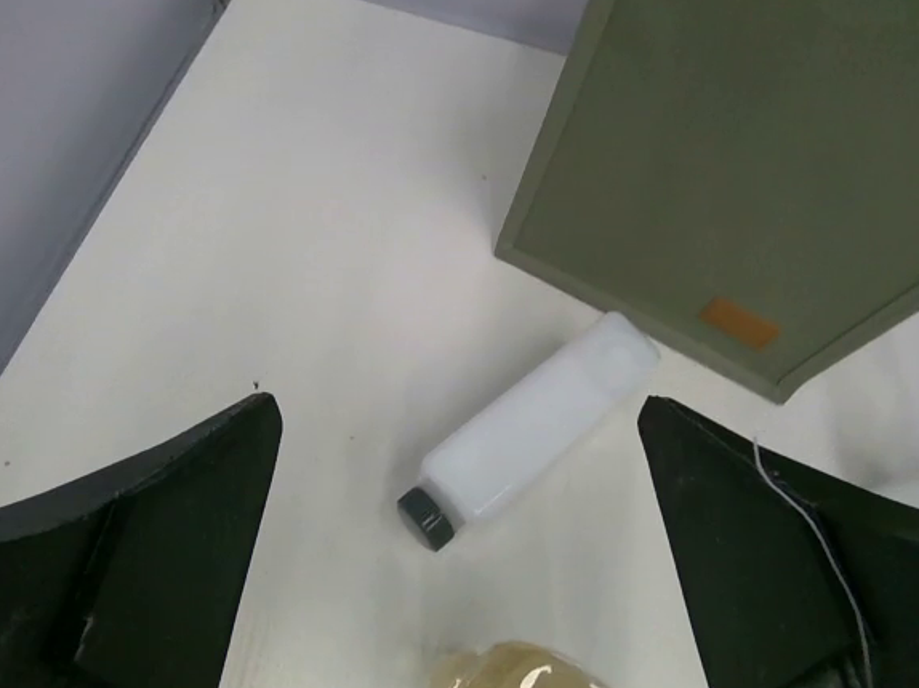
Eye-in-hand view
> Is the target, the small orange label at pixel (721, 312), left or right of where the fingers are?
Right.
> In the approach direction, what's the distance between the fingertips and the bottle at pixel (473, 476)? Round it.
3 in.
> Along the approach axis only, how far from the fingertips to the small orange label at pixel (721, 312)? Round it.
9 in.
